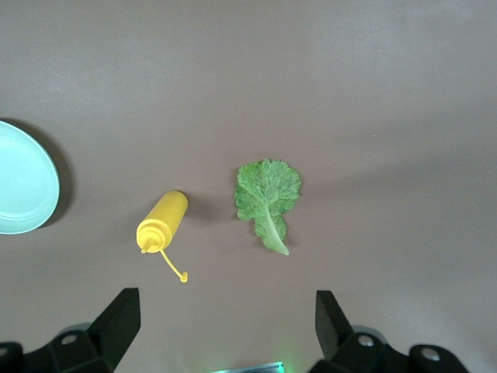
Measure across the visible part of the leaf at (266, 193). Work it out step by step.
Actual span ≈ 13.7 cm
Edges: (259, 236), (272, 160)
Span in the image = √((272 - 259)² + (236 - 160)²) = 77 px
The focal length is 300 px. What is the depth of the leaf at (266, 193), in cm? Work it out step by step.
Depth = focal length · actual span / span in the image = 300 · 13.7 / 77 = 53.4 cm
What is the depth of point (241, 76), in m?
0.47
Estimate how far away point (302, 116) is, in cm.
49.5
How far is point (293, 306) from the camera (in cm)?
60.8
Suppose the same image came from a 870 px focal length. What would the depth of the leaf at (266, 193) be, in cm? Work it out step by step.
Depth = focal length · actual span / span in the image = 870 · 13.7 / 77 = 154.8 cm
